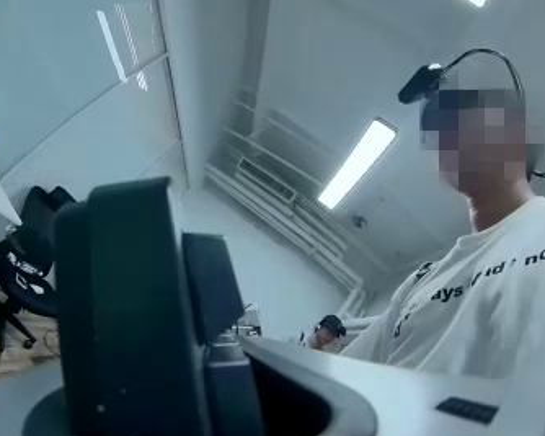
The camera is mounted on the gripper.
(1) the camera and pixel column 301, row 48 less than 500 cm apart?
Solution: yes
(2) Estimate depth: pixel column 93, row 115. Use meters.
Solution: Approximately 1.30 m.
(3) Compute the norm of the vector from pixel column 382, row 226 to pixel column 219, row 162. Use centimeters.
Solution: About 234 cm, straight-line.
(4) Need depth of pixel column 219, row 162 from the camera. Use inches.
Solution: I'd say 139 in.
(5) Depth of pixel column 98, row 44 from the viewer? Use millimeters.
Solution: Close to 1029 mm.
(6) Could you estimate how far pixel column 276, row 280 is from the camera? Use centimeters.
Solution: It's roughly 331 cm from the lens.
